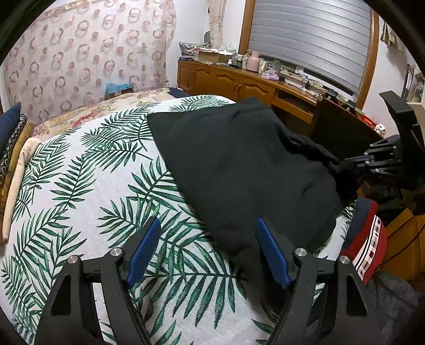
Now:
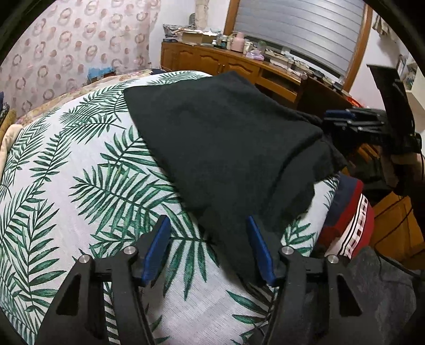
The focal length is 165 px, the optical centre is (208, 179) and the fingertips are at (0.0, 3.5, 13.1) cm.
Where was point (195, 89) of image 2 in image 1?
[217, 117]
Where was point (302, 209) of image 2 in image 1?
[321, 243]
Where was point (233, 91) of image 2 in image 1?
[253, 121]
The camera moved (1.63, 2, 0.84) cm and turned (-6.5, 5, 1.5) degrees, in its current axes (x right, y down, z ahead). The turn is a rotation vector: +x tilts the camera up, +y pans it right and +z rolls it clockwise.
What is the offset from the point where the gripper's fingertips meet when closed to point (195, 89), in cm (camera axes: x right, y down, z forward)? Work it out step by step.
Same point in image 1: (217, 117)
Lens distortion: too large to triangulate
Depth ≈ 24.1 cm
Right of the camera ≈ -2.1 cm
Down from the camera ≈ -14.9 cm
Offset = (right, down, depth) - fingertips = (-2.1, -14.9, 24.1) - (0.0, 3.5, 13.1) = (-2.1, -18.4, 11.0) cm
Between the fingers? no
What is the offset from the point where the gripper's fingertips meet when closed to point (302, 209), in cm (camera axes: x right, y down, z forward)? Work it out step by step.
Same point in image 1: (321, 243)
Lens distortion: too large to triangulate
Depth ≈ 14.7 cm
Right of the camera ≈ 9.7 cm
Down from the camera ≈ 3.1 cm
Offset = (right, down, depth) - fingertips = (9.7, 3.1, 14.7) - (0.0, 3.5, 13.1) = (9.7, -0.4, 1.6) cm
Between the fingers? no
